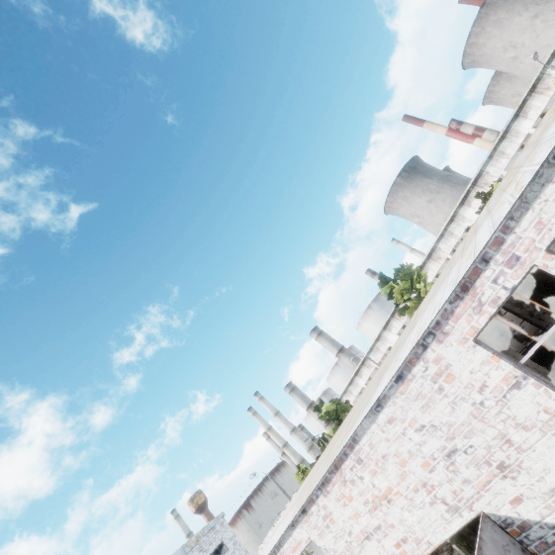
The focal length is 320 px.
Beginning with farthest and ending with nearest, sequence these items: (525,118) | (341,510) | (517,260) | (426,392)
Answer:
(525,118) → (341,510) → (426,392) → (517,260)

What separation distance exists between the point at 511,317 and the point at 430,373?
22.8m

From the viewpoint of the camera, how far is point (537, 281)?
1505 centimetres

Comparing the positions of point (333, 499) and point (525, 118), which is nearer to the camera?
point (333, 499)

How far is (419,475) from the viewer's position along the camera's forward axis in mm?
7291

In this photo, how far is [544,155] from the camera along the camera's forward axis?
16.2 feet

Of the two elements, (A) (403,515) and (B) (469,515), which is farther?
(A) (403,515)

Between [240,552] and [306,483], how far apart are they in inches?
1061

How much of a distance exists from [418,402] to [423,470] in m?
1.65

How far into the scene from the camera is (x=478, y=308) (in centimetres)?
588

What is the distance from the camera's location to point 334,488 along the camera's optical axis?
894 cm

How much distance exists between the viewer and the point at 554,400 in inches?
216

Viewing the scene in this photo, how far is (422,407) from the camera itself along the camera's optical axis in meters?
6.91

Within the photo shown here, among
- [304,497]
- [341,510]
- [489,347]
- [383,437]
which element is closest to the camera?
[489,347]

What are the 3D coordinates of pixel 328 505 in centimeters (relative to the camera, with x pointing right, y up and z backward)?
(147, -649, -921)

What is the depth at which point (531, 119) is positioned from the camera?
2979cm

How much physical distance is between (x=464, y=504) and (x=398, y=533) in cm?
216

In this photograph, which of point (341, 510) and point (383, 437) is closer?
point (383, 437)

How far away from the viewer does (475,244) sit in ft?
22.0

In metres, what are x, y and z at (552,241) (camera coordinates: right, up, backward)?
(4.43, 0.58, -5.15)

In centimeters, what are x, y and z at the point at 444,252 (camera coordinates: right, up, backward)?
(1928, 290, -3668)

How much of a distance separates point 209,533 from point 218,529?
100cm

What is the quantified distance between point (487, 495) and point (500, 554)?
2.95 feet
